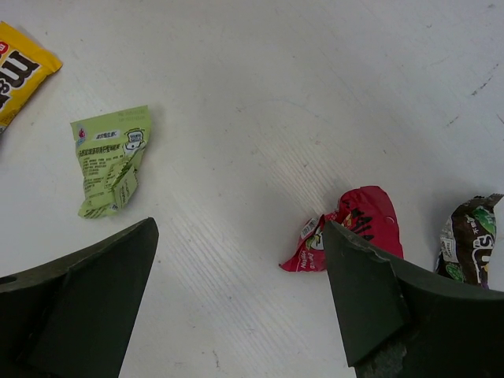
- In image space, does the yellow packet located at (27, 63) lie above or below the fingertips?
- The yellow packet located at (27, 63) appears above the fingertips in the picture.
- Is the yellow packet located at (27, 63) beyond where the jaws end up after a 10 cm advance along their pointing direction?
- Yes.
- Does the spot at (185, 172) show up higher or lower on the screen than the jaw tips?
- The spot at (185, 172) is higher in the picture.
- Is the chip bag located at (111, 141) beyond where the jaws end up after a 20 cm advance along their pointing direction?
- No.
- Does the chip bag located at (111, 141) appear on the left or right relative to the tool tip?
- Left for the chip bag located at (111, 141).
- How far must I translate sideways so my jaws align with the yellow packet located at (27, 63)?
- Approximately 202 mm to the left.
